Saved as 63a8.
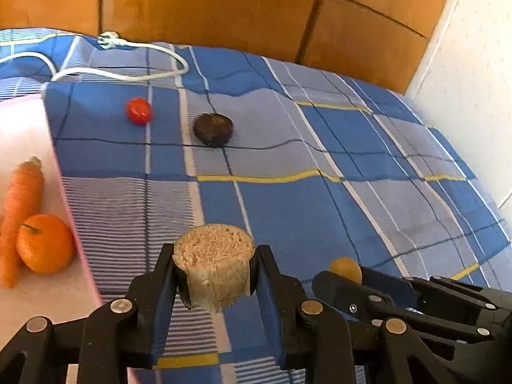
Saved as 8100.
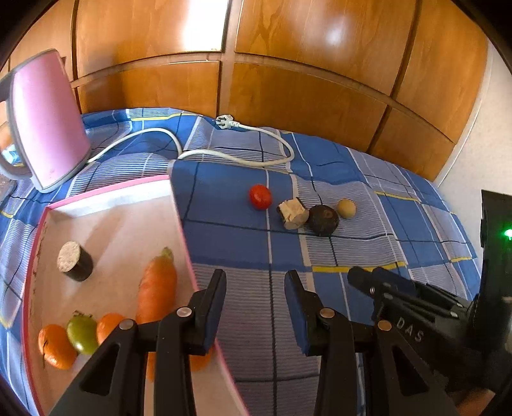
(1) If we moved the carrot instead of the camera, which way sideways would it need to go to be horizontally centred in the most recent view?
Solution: right
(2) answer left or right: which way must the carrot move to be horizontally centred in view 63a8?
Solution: right
